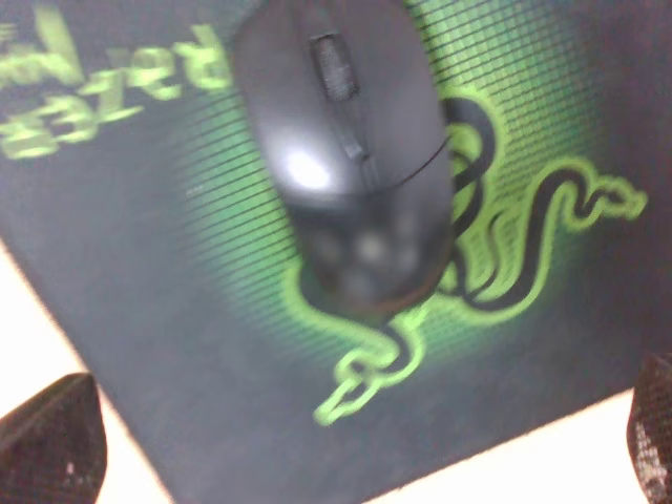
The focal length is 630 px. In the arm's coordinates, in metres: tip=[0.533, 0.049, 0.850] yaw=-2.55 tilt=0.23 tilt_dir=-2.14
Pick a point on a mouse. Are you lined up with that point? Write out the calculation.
Mouse: pixel (340, 146)
Spot straight below the gripper: (285, 247)
Error right in the picture ≈ 0.012 m
Error up in the picture ≈ 0.040 m
Picture right, in the arm's axes = (cos(yaw), sin(yaw)) = (cos(-2.55), sin(-2.55)) = (-0.830, -0.558)
Picture up, in the arm's axes = (-sin(yaw), cos(yaw)) = (0.558, -0.830)
Move = error right × picture right + error up × picture up = 0.012 × (-0.830, -0.558) + 0.040 × (0.558, -0.830) = (0.012, -0.040) m
New position = tip + move = (0.533, 0.049) + (0.012, -0.040) = (0.545, 0.009) m
Length of the move = √(0.012² + (-0.040)²) = 0.042 m
Lined up (within 0.02 m)? 0.042 ≥ 0.02, so no
